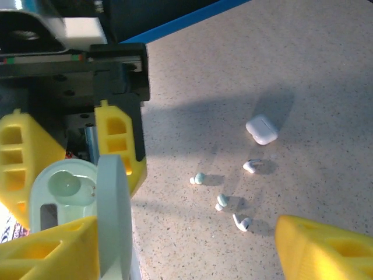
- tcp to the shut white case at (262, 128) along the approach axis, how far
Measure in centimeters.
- ~31.9 cm
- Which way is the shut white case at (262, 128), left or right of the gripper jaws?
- Right
